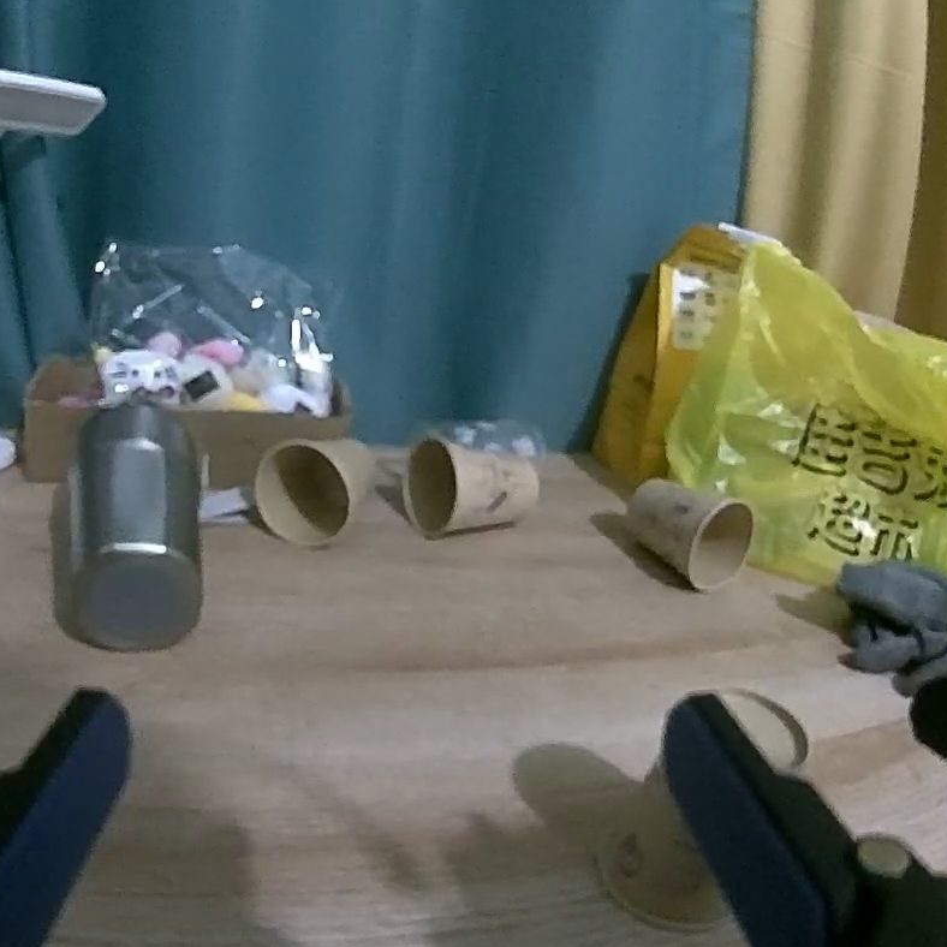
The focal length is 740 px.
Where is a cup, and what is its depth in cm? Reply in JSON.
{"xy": [451, 490], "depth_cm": 53.8}
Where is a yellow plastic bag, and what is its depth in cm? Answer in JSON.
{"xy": [885, 441], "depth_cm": 50.4}
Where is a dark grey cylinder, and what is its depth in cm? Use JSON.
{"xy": [130, 506], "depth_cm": 36.1}
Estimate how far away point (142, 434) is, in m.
0.419
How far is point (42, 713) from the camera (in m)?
0.312
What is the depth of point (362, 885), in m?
0.255
